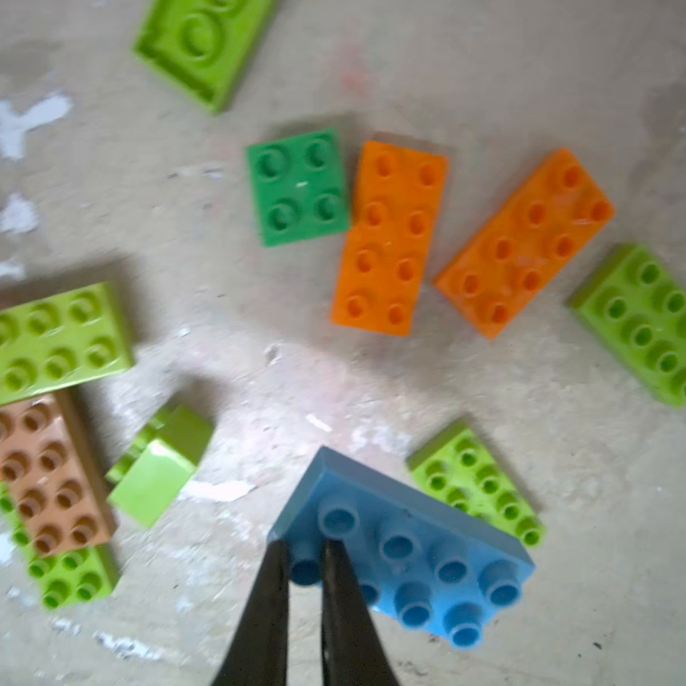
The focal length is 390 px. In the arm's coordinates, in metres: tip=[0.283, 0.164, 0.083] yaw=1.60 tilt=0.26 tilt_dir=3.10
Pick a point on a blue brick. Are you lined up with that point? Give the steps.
Blue brick: pixel (409, 553)
Spot straight below the gripper: (300, 425)
Offset right in the picture ≈ 0.024 m
Offset up in the picture ≈ 0.005 m, after correcting for the viewing angle (in raw pixels, the point is below the landing spot)
Picture right, in the arm's axes = (cos(yaw), sin(yaw)) = (cos(1.60), sin(1.60)) = (-0.029, 1.000)
Picture up, in the arm's axes = (-sin(yaw), cos(yaw)) = (-1.000, -0.029)
Move = offset right · picture right + offset up · picture up = 0.024 · (-0.029, 1.000) + 0.005 · (-1.000, -0.029) = (-0.006, 0.024) m
New position = tip + move = (0.283, 0.164) + (-0.006, 0.024) = (0.277, 0.188) m
Length of the move = √((-0.006)² + 0.024²) = 0.025 m
Lined up (within 0.02 m)? 0.025 ≥ 0.02, so no
